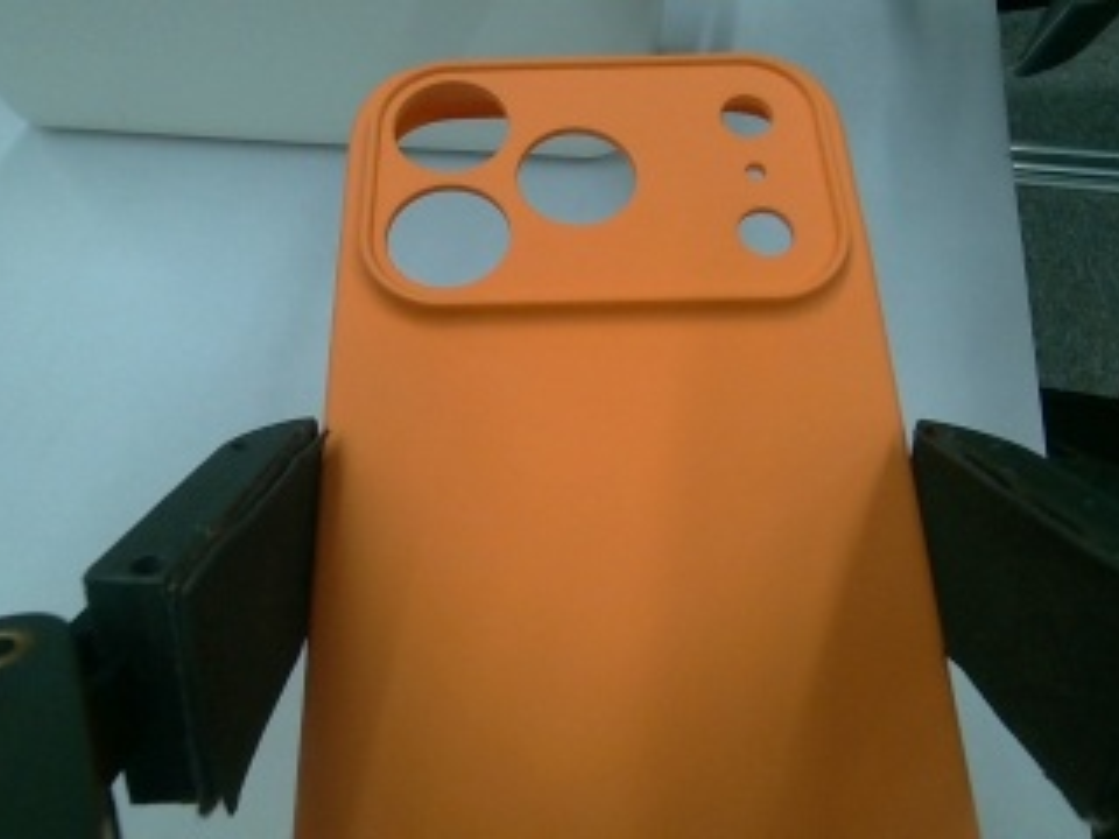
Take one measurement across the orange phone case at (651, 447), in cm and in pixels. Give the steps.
Real span ≈ 6.7 cm
Endpoints: (326, 447), (903, 447)
Span in the image = 903 - 326 = 577 px
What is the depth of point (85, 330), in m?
0.257
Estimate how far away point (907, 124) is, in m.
0.269
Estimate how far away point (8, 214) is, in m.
0.293
